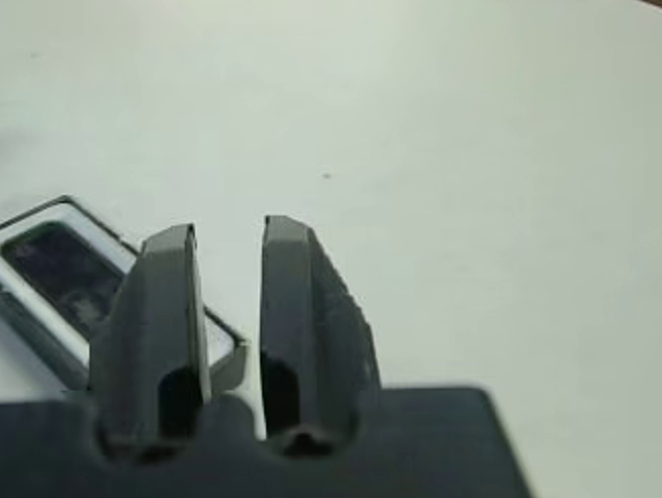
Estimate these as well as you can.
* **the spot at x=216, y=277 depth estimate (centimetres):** 24.8
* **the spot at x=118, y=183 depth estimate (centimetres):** 28.2
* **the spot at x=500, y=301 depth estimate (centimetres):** 26.6
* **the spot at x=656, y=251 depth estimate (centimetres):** 31.0
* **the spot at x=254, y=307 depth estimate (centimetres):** 24.0
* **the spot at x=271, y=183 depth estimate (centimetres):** 30.2
